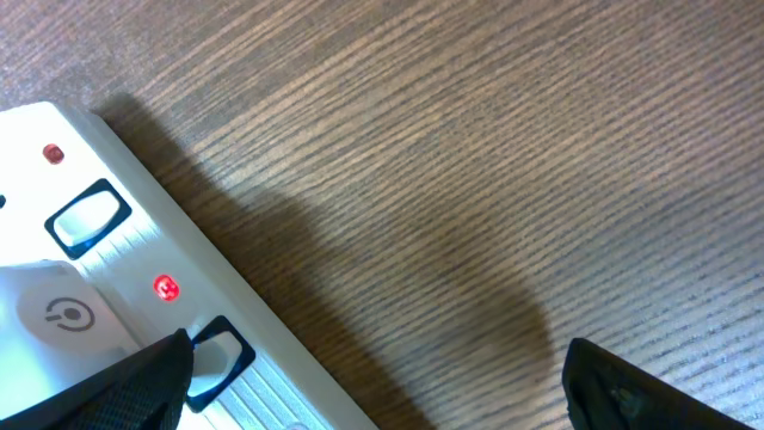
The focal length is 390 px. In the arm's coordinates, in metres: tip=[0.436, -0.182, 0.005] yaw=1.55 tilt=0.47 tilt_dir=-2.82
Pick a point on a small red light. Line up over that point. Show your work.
Small red light: pixel (51, 151)
Spot straight below the gripper: (388, 333)
Offset right in the picture ≈ -0.098 m
Offset up in the picture ≈ 0.053 m
Picture right, in the arm's axes = (cos(yaw), sin(yaw)) = (cos(1.55), sin(1.55)) = (0.021, 1.000)
Picture up, in the arm's axes = (-sin(yaw), cos(yaw)) = (-1.000, 0.021)
Move = offset right * picture right + offset up * picture up = -0.098 * (0.021, 1.000) + 0.053 * (-1.000, 0.021) = (-0.055, -0.097) m
New position = tip + move = (0.436, -0.182) + (-0.055, -0.097) = (0.381, -0.279) m
Distance to move = sqrt((-0.055)^2 + (-0.097)^2) = 0.112 m
Lined up before the move (within 0.02 m)? 0.112 >= 0.02, so no
